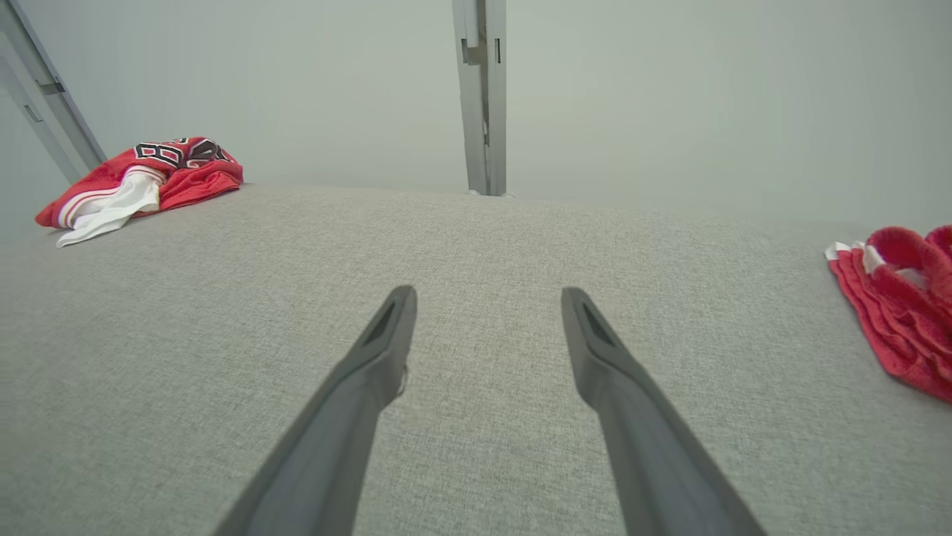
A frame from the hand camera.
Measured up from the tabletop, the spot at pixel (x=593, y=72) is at 2.4 in.
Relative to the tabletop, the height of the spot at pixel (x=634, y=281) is 0.0 in.
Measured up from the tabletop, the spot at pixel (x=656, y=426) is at 4.5 in.
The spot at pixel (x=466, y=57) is 3.4 in above the tabletop.
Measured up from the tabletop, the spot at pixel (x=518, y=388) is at 0.0 in.
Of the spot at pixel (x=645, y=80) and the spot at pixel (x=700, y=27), the spot at pixel (x=700, y=27) is higher.
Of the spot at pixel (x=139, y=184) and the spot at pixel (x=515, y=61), the spot at pixel (x=515, y=61) is higher.
